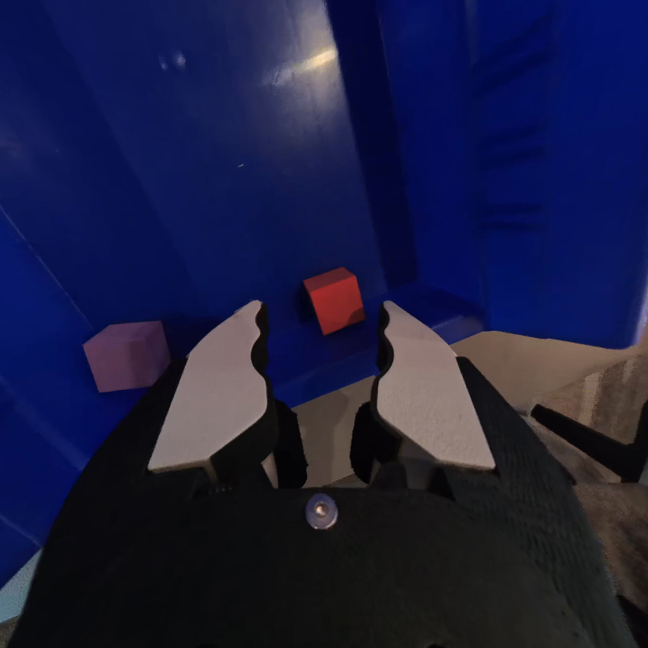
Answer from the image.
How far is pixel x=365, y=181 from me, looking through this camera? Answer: 14.5 centimeters
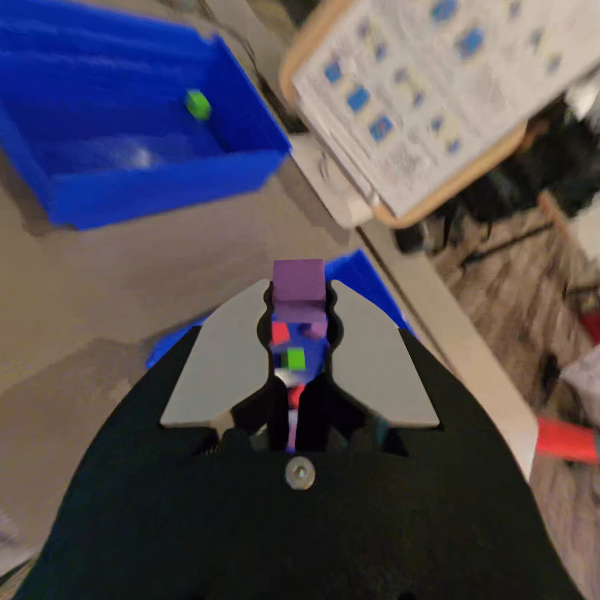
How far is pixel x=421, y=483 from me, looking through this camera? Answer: 4.9 centimeters
